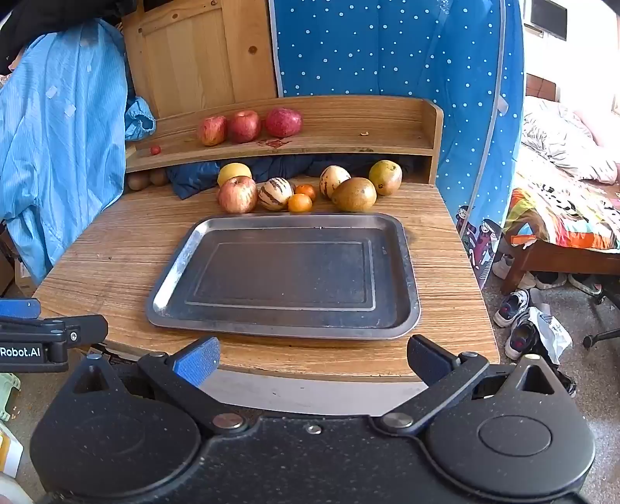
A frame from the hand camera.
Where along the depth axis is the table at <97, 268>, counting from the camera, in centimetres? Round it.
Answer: 38 centimetres
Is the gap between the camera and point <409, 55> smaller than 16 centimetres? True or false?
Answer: false
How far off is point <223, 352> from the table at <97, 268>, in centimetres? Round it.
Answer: 30 centimetres
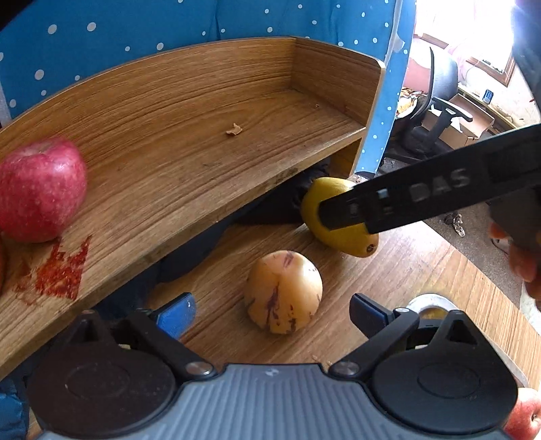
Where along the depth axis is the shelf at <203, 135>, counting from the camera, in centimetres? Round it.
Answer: 18 centimetres
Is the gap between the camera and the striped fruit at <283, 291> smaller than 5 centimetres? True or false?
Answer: false
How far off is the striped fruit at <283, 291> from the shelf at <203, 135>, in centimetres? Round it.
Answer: 13 centimetres
